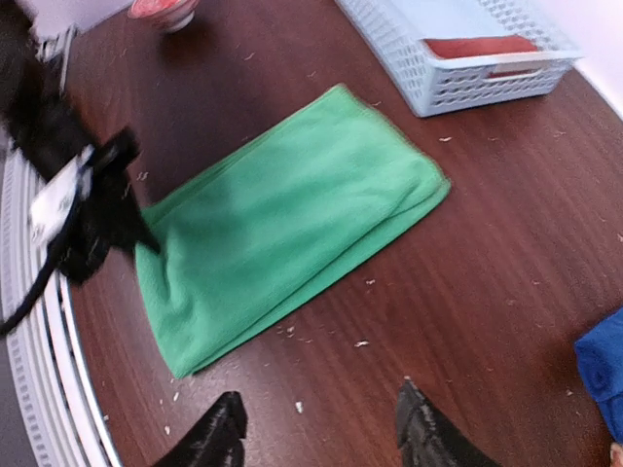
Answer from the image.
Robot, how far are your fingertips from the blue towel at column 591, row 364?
24.1cm
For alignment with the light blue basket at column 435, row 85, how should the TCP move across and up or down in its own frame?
10.1cm right, then 10.1cm up
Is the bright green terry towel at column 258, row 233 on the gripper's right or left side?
left
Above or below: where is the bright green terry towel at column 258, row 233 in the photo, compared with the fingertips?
above
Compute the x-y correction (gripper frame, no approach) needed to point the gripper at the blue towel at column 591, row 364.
21.7cm right, then 8.4cm down
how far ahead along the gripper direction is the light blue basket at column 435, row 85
22.3cm
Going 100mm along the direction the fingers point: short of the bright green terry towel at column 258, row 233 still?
yes
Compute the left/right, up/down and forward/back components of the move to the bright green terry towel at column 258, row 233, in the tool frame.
4.9cm left, then 2.1cm down, then 17.9cm forward
